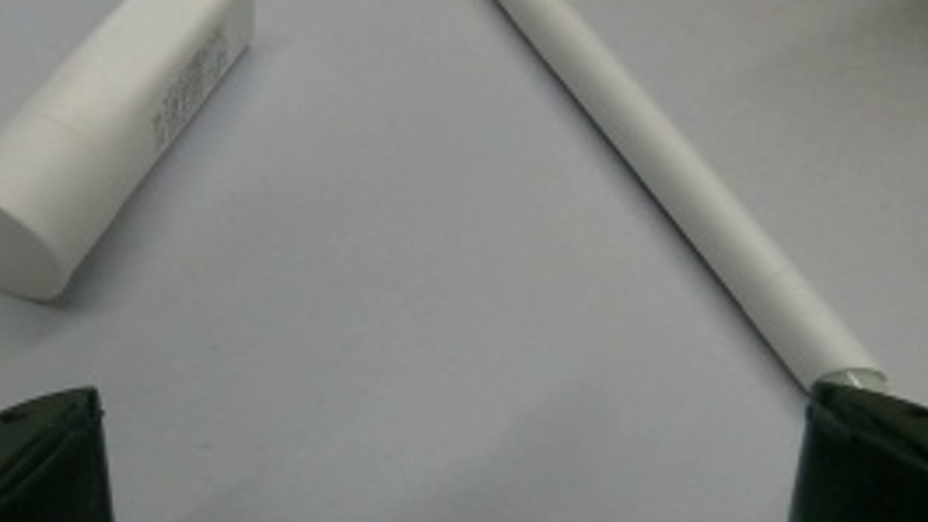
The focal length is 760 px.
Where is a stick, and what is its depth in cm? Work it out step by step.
Position in the image: (684, 180)
Edge pixels: (657, 195), (699, 158)
Span in pixels = sqrt((699 - 657)^2 + (195 - 158)^2) = 56 px
Real span ≈ 1.1 cm
Distance from the camera = focal length * real span / span in pixels = 760 * 1.1 / 56 = 14.9 cm
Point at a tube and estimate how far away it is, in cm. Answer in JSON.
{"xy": [96, 131], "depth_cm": 13.5}
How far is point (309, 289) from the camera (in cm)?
14.9
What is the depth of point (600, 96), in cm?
17.7
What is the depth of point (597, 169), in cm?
17.6
